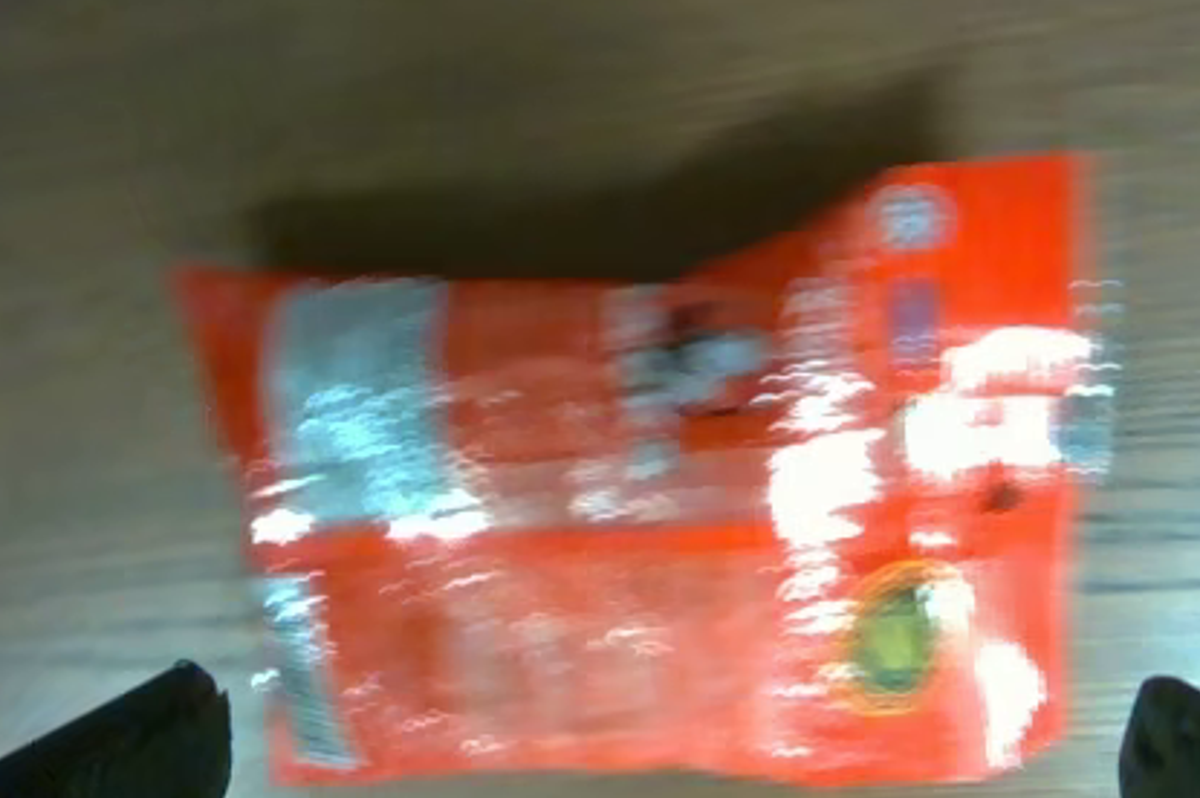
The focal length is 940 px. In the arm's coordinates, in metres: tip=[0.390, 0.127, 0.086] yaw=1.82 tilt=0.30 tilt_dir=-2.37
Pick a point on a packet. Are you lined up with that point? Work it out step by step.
Packet: pixel (663, 513)
Spot straight below the gripper: (732, 522)
Offset right in the picture ≈ -0.012 m
Offset up in the picture ≈ 0.001 m
Picture right, in the arm's axes = (cos(yaw), sin(yaw)) = (cos(1.82), sin(1.82)) = (-0.247, 0.969)
Picture up, in the arm's axes = (-sin(yaw), cos(yaw)) = (-0.969, -0.247)
Move = offset right · picture right + offset up · picture up = -0.012 · (-0.247, 0.969) + 0.001 · (-0.969, -0.247) = (0.002, -0.012) m
Target = tip + move = (0.390, 0.127) + (0.002, -0.012) = (0.392, 0.115) m
Distance to move = √(0.002² + (-0.012)²) = 0.012 m
Lined up (within 0.02 m)? 0.012 < 0.02, so yes
